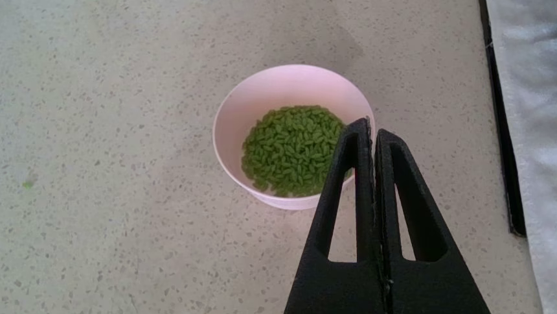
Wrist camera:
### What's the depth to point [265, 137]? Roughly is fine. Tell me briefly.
Depth: 34 cm.

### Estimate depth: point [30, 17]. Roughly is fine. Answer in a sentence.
It's about 46 cm away.

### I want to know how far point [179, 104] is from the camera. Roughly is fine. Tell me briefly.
About 39 cm.

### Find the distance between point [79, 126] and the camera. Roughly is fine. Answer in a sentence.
I'd say 38 cm.

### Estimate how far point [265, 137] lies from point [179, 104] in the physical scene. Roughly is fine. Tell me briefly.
Around 9 cm, point to point.

